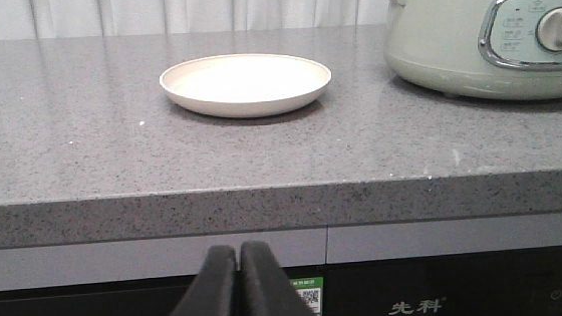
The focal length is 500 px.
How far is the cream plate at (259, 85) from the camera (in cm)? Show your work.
Actual span ≈ 18.7 cm
Edges: (162, 85), (326, 85)
Span in the image = 326 - 162 = 164 px
Depth = focal length · actual span / span in the image = 500 · 18.7 / 164 = 57.0 cm
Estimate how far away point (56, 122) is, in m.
0.535
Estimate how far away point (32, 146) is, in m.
0.475
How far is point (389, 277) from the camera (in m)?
0.448
